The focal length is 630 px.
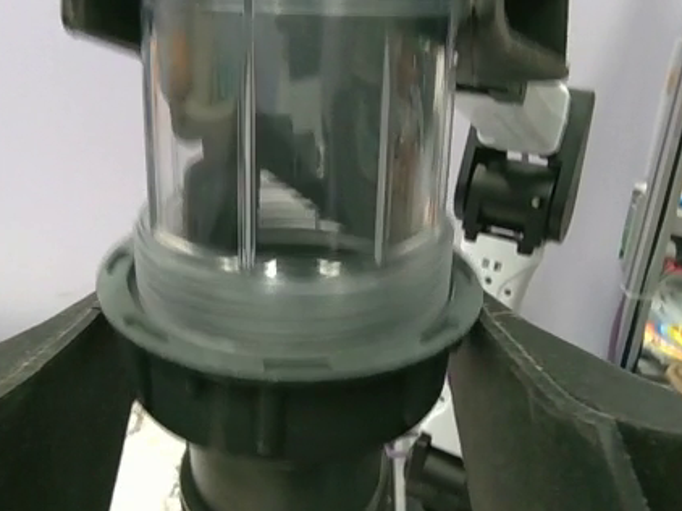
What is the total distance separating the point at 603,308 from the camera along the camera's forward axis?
87.5 cm

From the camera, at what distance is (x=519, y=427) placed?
3.80 inches

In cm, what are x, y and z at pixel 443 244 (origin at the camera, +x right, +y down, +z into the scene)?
(1.6, -0.2, 10.2)

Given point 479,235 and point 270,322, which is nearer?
point 270,322

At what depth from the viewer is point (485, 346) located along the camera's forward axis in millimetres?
113

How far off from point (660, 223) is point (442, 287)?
788mm

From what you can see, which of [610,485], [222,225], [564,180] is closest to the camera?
[610,485]

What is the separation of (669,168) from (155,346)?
0.806 metres

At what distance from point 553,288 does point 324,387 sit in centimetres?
83.5

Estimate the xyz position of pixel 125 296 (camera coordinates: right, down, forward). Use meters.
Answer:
(-0.034, 0.007, 0.100)

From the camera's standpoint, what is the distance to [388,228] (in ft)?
0.300

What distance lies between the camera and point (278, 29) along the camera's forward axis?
0.257ft

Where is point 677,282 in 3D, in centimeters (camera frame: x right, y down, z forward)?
(68.6, 5.3, 131.0)

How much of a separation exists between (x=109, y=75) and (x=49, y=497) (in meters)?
0.771

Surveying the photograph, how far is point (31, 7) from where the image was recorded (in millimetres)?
749

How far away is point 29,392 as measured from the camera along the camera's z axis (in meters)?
0.091

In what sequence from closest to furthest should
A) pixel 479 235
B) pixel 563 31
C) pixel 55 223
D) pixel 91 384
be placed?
pixel 91 384, pixel 563 31, pixel 479 235, pixel 55 223

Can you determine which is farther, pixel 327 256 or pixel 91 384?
pixel 91 384

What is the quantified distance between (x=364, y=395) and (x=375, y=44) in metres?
0.047

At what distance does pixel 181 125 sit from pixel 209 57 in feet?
0.035

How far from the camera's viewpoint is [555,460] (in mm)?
82

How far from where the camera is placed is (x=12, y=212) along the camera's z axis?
0.869 m

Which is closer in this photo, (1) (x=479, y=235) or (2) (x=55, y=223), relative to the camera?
(1) (x=479, y=235)
